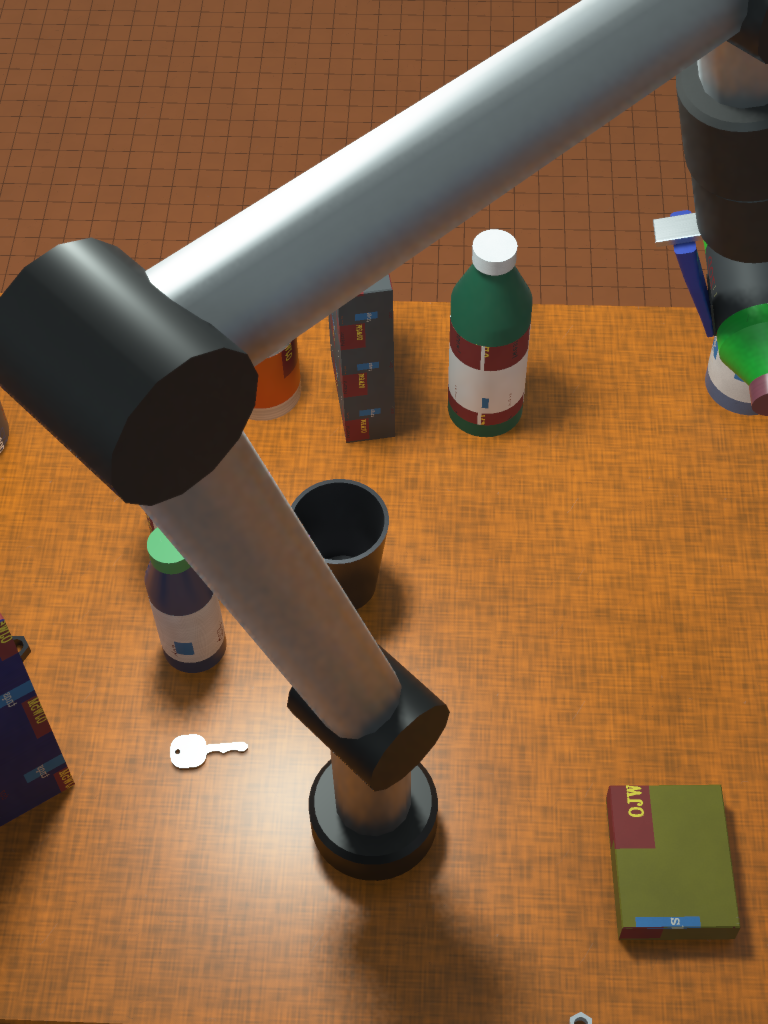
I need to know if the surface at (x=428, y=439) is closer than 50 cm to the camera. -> No
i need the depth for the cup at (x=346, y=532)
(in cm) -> About 110.7 cm
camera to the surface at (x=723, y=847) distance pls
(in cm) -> About 98.0 cm
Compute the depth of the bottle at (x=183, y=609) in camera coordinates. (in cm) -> About 100.9 cm
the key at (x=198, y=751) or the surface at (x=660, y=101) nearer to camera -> The key at (x=198, y=751)
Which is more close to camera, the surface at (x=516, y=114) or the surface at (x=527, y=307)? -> The surface at (x=516, y=114)
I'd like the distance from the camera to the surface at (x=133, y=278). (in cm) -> About 51.3 cm
